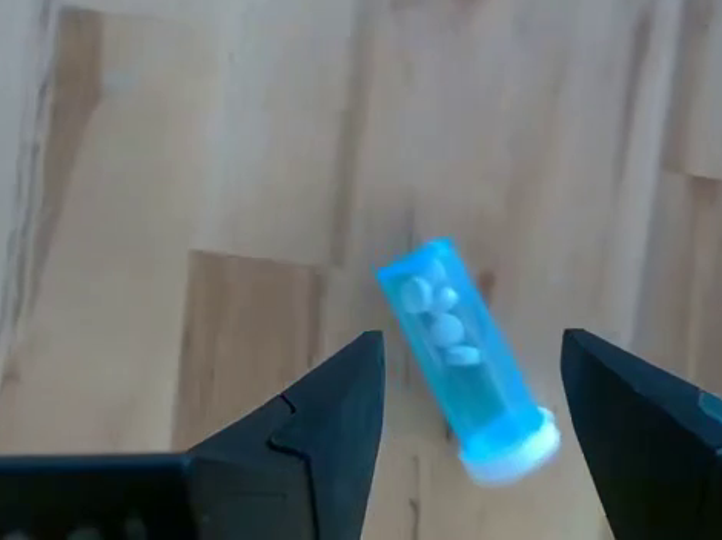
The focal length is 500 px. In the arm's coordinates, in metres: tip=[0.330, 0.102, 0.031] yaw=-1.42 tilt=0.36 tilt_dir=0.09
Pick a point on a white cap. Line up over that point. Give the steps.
White cap: pixel (501, 470)
Where the gripper would land: (473, 336)
Gap right in the picture ≈ 0.007 m
Gap up in the picture ≈ -0.033 m
Picture right, in the arm's axes = (cos(yaw), sin(yaw)) = (cos(-1.42), sin(-1.42)) = (0.150, -0.989)
Picture up, in the arm's axes = (-sin(yaw), cos(yaw)) = (0.989, 0.150)
Move = gap right × picture right + gap up × picture up = 0.007 × (0.150, -0.989) + (-0.033) × (0.989, 0.150) = (-0.032, -0.012) m
Goal = tip + move = (0.330, 0.102) + (-0.032, -0.012) = (0.298, 0.090) m
Length of the move = √((-0.032)² + (-0.012)²) = 0.034 m
Lined up before moving (within 0.02 m)? 0.034 ≥ 0.02, so no
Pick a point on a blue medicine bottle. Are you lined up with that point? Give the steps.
Blue medicine bottle: pixel (507, 433)
Where the gripper would land: (473, 336)
Gap right in the picture ≈ 0.009 m
Gap up in the picture ≈ -0.024 m
Picture right, in the arm's axes = (cos(yaw), sin(yaw)) = (cos(-1.42), sin(-1.42)) = (0.150, -0.989)
Picture up, in the arm's axes = (-sin(yaw), cos(yaw)) = (0.989, 0.150)
Move = gap right × picture right + gap up × picture up = 0.009 × (0.150, -0.989) + (-0.024) × (0.989, 0.150) = (-0.022, -0.013) m
Goal = tip + move = (0.330, 0.102) + (-0.022, -0.013) = (0.308, 0.089) m
Length of the move = √((-0.022)² + (-0.013)²) = 0.026 m
Lined up (within 0.02 m)? 0.026 ≥ 0.02, so no
